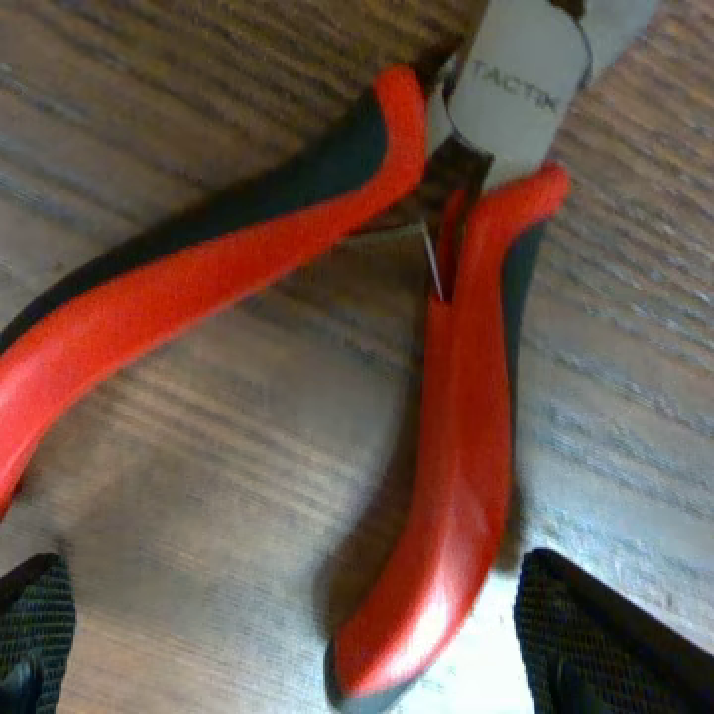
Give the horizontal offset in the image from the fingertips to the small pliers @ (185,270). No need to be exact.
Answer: left 0.01 m
